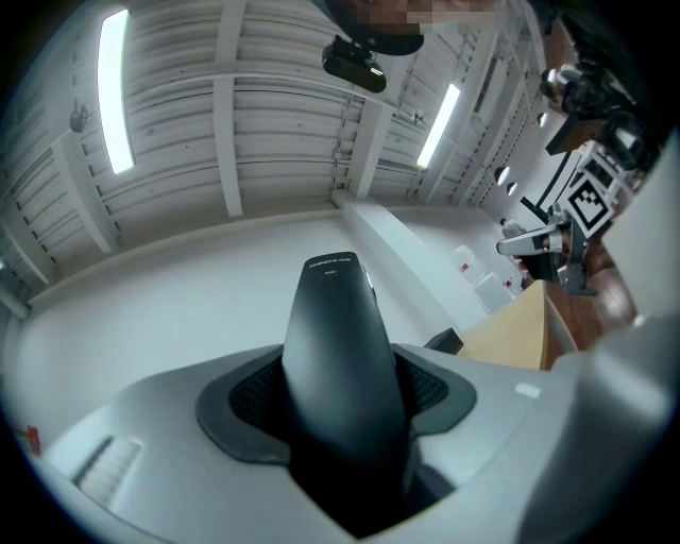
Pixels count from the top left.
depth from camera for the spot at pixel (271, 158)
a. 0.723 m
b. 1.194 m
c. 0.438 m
b.
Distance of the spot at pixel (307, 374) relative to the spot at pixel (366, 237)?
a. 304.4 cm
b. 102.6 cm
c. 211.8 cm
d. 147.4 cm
d.
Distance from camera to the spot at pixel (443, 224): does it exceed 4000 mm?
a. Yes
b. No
b.
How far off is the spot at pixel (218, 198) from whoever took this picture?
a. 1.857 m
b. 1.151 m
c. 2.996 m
b.
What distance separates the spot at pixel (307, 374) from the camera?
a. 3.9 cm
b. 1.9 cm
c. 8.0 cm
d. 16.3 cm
c.
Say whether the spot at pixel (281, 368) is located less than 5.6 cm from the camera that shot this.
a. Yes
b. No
b.
